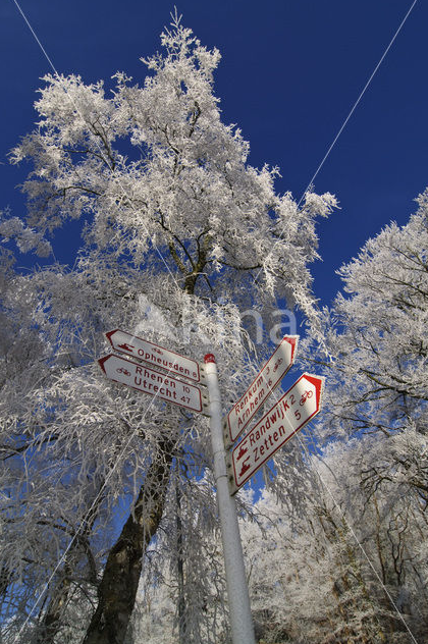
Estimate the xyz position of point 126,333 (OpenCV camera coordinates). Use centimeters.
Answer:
(-77, 10, 325)

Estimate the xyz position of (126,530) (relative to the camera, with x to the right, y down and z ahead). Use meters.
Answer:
(-1.12, 2.68, 4.75)

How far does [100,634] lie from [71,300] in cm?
436

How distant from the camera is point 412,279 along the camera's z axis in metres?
9.82

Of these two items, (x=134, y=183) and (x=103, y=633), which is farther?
(x=134, y=183)

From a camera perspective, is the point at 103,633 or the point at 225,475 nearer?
the point at 225,475

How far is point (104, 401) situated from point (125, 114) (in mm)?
6844

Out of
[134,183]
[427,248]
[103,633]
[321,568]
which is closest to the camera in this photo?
[103,633]

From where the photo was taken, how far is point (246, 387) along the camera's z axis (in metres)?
5.16

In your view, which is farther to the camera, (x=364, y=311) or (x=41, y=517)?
(x=364, y=311)

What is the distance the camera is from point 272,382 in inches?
104

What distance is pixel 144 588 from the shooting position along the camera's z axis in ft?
19.1

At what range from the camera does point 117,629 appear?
3964 millimetres

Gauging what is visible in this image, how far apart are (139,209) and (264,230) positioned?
248 centimetres

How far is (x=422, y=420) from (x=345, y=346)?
8.19 feet

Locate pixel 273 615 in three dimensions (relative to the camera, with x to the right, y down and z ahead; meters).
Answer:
(3.33, 16.40, 20.57)

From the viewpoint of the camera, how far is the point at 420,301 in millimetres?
9827

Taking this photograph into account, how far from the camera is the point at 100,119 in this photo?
8085 millimetres

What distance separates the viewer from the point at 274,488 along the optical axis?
4931 millimetres

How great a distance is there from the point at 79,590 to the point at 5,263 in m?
5.88

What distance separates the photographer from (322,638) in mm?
17456

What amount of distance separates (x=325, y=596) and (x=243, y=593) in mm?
18602

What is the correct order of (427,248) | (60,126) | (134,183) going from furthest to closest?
1. (427,248)
2. (60,126)
3. (134,183)
